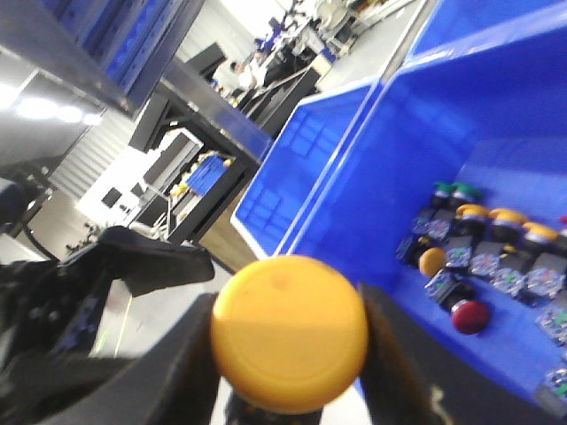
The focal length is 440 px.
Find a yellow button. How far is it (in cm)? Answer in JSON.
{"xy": [290, 328], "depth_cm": 10.1}
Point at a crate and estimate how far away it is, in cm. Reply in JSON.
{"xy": [304, 155], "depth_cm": 103.5}
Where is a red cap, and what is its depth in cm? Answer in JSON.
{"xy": [469, 314], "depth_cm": 44.9}
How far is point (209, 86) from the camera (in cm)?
99.9
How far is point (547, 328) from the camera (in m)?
0.370
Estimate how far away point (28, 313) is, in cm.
24.4
